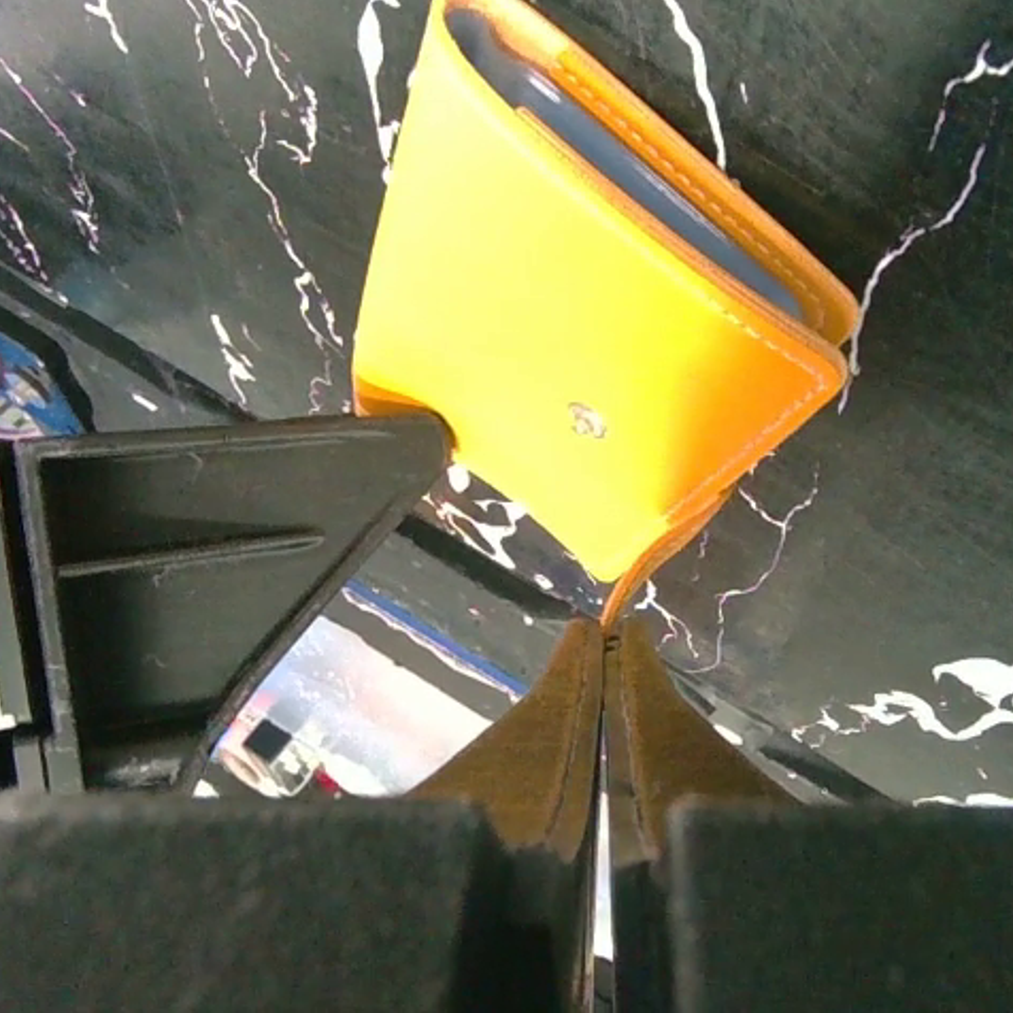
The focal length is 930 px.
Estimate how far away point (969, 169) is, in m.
0.115
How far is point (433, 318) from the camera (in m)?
0.164
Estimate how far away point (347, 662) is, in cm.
46.8
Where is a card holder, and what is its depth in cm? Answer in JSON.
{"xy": [611, 362], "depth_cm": 14.6}
